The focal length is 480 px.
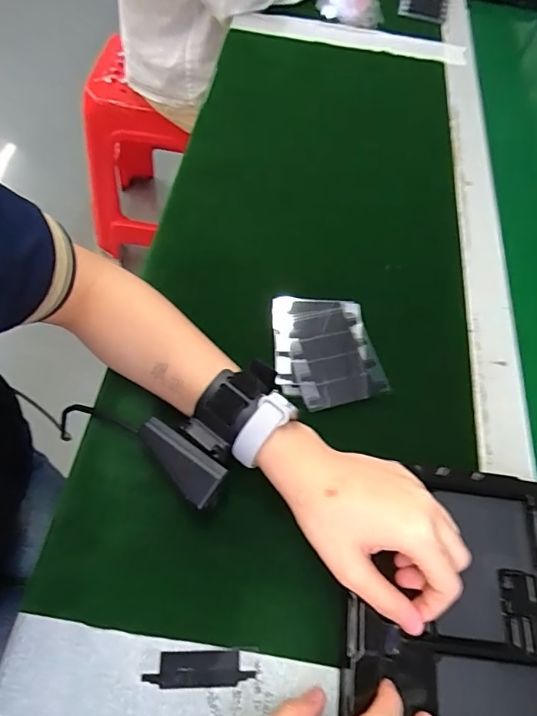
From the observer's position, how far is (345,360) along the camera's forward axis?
411 millimetres

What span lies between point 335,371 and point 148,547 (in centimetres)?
19.6

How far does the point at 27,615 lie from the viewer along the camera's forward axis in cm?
30.1

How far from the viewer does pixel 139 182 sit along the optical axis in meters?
1.538

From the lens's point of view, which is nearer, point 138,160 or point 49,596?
point 49,596

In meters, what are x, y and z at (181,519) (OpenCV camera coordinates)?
(-0.060, 0.110, 0.331)

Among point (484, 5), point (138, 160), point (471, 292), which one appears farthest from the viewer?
point (138, 160)

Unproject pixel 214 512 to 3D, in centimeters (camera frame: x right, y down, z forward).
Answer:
(-3.7, 10.5, 32.8)

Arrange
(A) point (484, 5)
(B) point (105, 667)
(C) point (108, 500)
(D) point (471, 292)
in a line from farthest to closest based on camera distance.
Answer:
(A) point (484, 5) → (D) point (471, 292) → (C) point (108, 500) → (B) point (105, 667)

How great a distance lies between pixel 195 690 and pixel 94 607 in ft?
0.261

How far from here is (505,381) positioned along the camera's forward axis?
423 millimetres

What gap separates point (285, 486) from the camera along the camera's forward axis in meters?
0.305

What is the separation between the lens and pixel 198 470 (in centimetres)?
31.8

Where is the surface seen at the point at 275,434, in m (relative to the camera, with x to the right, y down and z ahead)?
(0.004, 0.049, 0.307)

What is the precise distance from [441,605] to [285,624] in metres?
0.097

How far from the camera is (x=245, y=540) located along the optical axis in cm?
32.2

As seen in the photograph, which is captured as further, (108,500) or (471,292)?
(471,292)

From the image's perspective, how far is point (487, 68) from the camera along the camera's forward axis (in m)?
0.840

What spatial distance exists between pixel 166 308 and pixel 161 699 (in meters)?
0.254

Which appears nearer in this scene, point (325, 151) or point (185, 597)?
point (185, 597)

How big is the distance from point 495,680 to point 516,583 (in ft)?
0.195

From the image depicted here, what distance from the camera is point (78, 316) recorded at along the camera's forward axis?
14.09 inches
